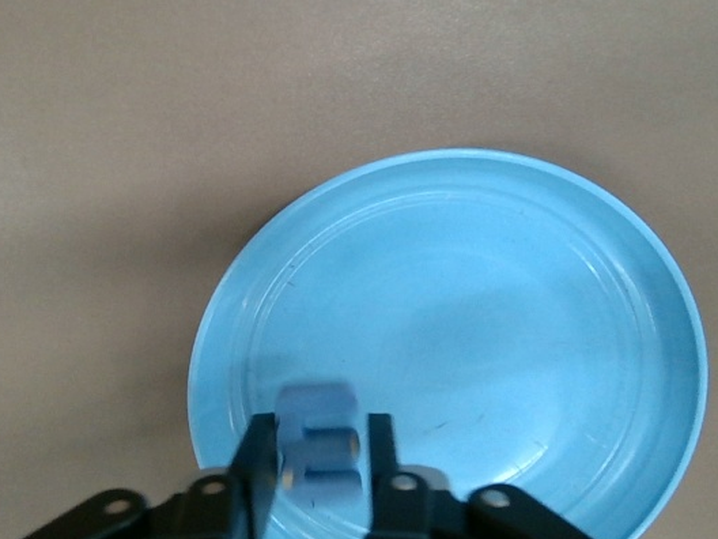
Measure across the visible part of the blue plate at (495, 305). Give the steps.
Physical span ≈ 18.3 cm
Edge pixels: (221, 282), (706, 381)
Span in the image = √((706 − 221)² + (381 − 282)²) = 495 px
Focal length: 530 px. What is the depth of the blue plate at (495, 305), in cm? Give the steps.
Distance from the camera = focal length × physical span ÷ span in the image = 530 × 18.3 ÷ 495 = 19.6 cm
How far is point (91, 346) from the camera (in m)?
0.217
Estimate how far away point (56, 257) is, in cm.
20.9
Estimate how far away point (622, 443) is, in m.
0.217
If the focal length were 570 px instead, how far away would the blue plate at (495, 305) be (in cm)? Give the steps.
Distance from the camera = focal length × physical span ÷ span in the image = 570 × 18.3 ÷ 495 = 21.1 cm
